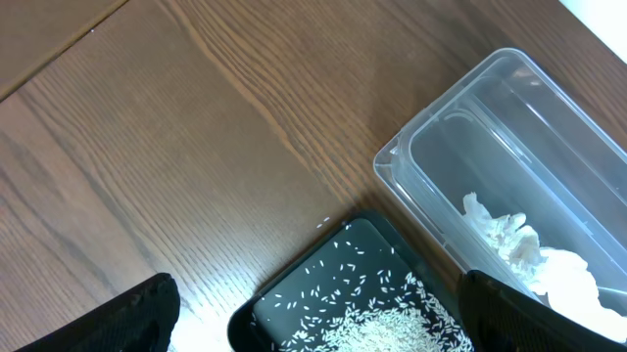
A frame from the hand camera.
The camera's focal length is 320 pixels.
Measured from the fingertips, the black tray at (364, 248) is 24.9 cm away.
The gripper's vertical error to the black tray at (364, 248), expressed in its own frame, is 14.4 cm down.
